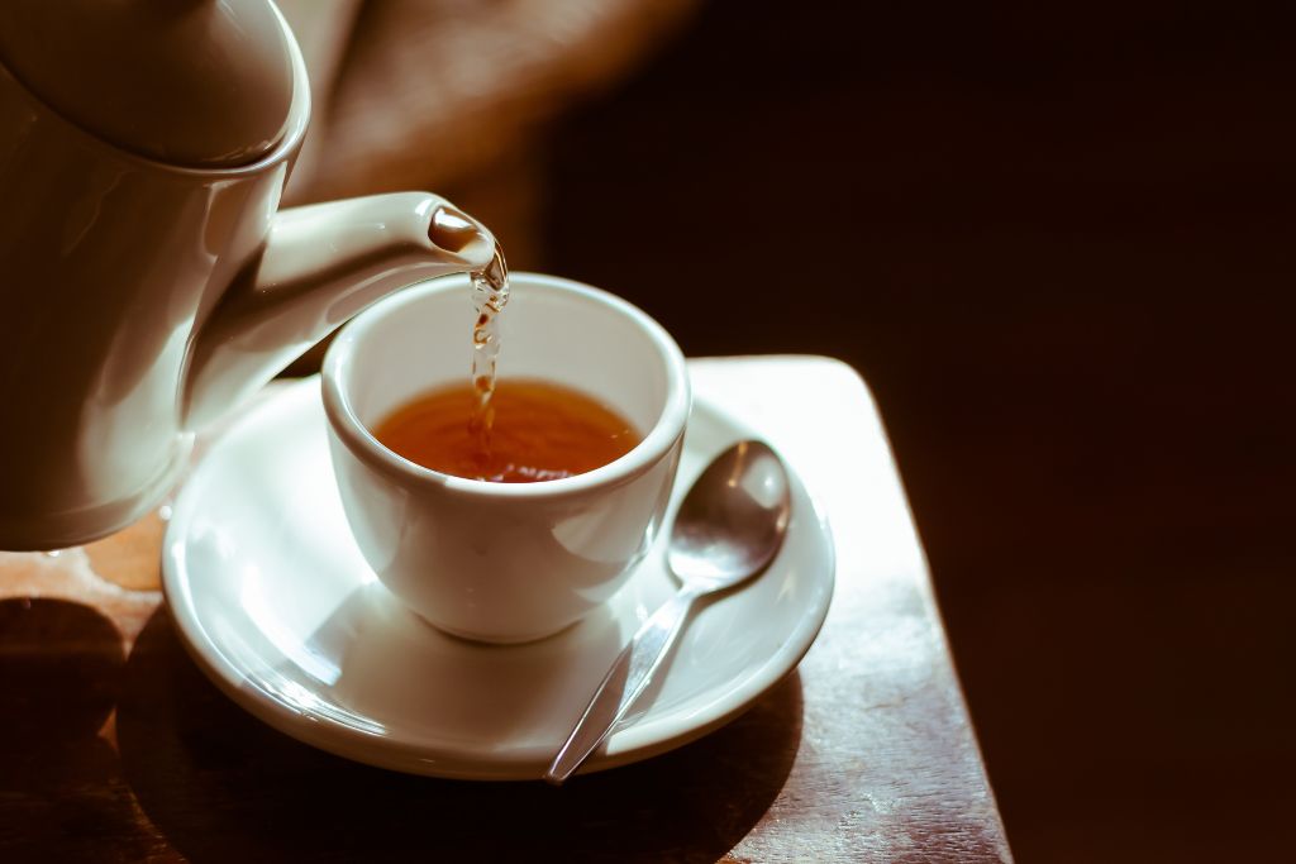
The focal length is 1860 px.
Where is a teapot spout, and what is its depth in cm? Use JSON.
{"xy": [320, 285], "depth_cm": 40.3}
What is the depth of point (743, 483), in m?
0.465
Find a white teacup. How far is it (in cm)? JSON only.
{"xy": [489, 523], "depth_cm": 39.0}
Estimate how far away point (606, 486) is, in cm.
39.5
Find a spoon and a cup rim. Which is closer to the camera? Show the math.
Spoon: at (703, 568), depth ≈ 44.8 cm
Cup rim: at (489, 488), depth ≈ 38.9 cm
Compare the depths: 38.9 < 44.8
Closer to the camera: cup rim
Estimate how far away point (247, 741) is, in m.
0.406
